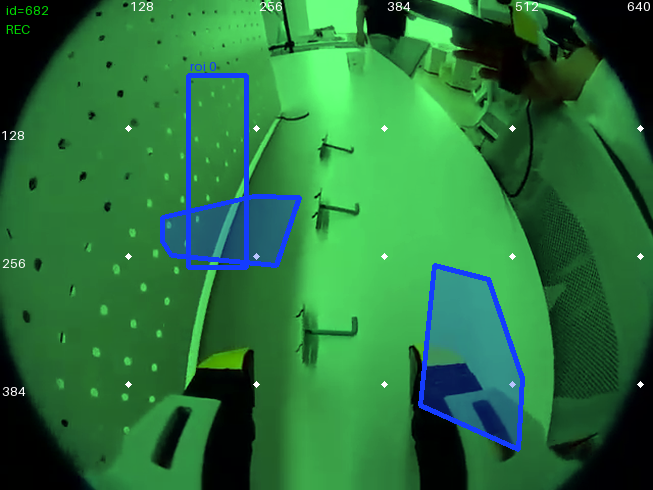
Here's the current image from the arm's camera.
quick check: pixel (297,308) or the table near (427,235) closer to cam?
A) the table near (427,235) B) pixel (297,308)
B
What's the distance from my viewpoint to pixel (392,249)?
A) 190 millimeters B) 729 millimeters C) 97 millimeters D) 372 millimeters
A
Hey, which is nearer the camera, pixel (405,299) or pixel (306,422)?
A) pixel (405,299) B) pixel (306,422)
B
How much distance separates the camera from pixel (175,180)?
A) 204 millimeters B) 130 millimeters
B
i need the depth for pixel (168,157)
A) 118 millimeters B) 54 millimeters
A
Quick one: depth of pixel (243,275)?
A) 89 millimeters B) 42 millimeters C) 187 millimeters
C
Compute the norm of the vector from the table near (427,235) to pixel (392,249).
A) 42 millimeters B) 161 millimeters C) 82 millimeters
A
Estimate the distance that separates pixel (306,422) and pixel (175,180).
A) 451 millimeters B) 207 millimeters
B
